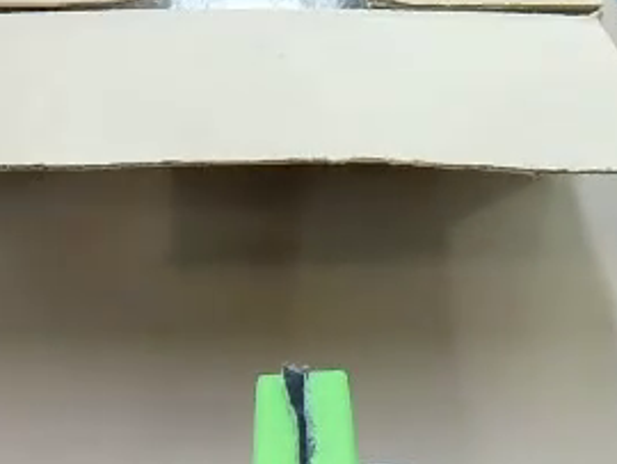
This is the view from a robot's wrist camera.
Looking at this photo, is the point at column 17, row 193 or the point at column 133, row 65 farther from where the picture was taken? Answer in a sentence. Ranking the point at column 17, row 193 and the point at column 133, row 65 by depth, the farther comes out as the point at column 17, row 193.
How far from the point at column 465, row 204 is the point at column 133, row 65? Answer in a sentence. Measured point to point, the point at column 133, row 65 and the point at column 465, row 204 are 20.2 cm apart.
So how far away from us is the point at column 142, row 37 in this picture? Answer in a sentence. Looking through the camera, the point at column 142, row 37 is about 36.3 cm away.
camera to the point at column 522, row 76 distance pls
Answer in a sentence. The z-distance from the camera to the point at column 522, row 76 is 35.2 cm.
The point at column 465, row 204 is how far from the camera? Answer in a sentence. From the look of it, the point at column 465, row 204 is 45.3 cm from the camera.
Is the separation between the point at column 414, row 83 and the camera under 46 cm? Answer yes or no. Yes.
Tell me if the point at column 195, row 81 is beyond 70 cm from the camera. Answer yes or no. No.
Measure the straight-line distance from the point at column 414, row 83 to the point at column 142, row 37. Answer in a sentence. The direct distance between the point at column 414, row 83 and the point at column 142, row 37 works out to 12.4 cm.
